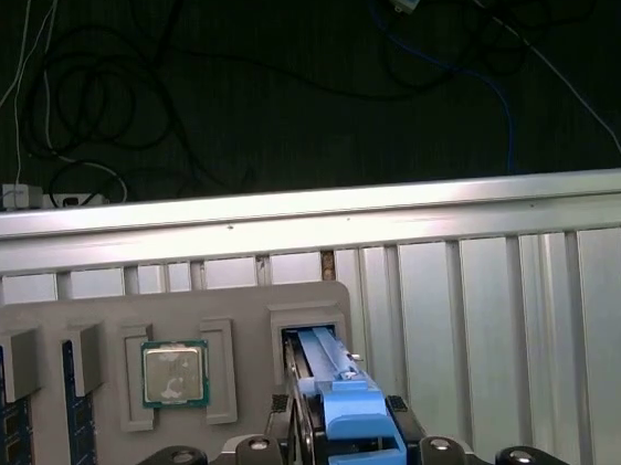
- Give the depth of the spot at [462, 360] relative to the camera. Use centimetres.
- approx. 27.2 cm
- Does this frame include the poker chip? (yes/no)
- no
